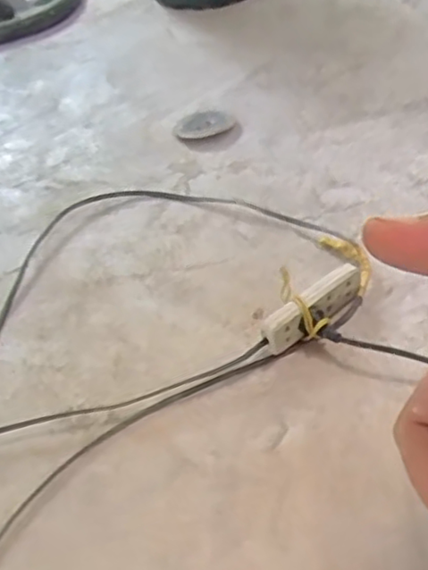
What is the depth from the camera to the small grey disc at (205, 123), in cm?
110.8
